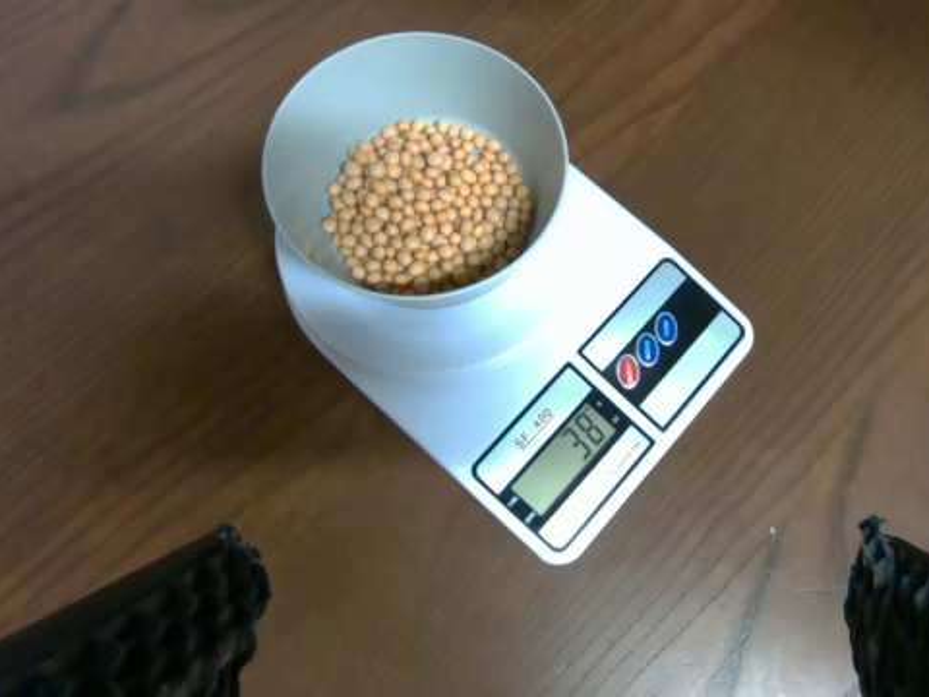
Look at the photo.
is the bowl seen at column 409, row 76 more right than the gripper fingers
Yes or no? no
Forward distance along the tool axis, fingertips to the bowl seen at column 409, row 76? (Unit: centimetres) 23.4 centimetres
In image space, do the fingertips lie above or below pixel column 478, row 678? above
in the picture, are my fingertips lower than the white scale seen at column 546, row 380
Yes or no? yes
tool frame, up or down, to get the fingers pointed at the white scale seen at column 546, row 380 down
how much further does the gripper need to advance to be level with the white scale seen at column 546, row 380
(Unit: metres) 0.184 metres
